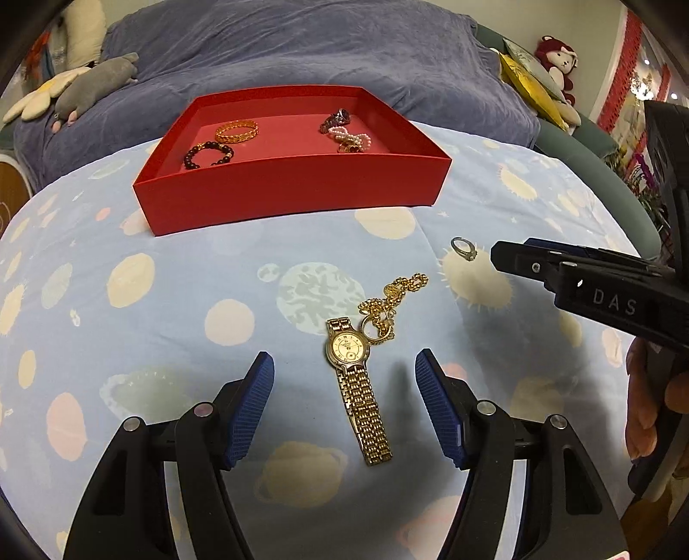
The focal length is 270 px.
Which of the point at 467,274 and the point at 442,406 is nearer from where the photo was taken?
the point at 442,406

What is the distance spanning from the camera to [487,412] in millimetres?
71

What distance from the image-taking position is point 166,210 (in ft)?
0.496

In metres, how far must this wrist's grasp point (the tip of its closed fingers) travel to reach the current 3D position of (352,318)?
0.027

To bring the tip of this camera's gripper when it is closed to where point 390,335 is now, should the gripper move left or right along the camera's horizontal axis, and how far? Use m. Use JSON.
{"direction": "right", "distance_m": 0.025}

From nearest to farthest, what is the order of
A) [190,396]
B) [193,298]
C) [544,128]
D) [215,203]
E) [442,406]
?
1. [442,406]
2. [190,396]
3. [193,298]
4. [215,203]
5. [544,128]

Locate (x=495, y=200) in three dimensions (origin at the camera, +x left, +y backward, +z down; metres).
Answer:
(-0.165, -0.252, -0.099)

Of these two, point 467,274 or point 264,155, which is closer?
point 467,274

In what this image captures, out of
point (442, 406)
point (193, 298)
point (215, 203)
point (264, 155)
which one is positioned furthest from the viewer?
point (264, 155)

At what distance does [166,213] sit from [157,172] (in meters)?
0.052

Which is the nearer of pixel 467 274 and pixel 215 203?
pixel 215 203

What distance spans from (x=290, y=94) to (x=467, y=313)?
353mm

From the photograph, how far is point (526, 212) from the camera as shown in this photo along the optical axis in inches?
10.06

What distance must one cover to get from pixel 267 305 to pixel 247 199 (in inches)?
3.11

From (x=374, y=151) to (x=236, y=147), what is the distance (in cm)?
15.8

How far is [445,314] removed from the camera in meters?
0.160

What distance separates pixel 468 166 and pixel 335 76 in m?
0.617

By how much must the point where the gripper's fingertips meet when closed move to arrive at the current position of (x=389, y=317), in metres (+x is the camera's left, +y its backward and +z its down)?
(-0.026, -0.023, -0.019)

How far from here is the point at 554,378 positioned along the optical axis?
0.140 meters

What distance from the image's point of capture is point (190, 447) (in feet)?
0.179

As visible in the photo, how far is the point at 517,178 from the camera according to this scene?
0.310 metres

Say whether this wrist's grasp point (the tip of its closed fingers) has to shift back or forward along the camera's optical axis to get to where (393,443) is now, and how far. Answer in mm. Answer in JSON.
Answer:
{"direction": "back", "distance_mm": 18}

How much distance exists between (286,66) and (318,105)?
20.60 inches

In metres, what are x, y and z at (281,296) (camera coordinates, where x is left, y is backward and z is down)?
(0.037, -0.152, 0.004)

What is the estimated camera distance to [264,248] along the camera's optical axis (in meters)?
0.172

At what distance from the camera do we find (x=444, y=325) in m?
0.155

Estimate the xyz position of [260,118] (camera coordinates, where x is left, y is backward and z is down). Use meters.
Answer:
(0.121, -0.307, -0.243)
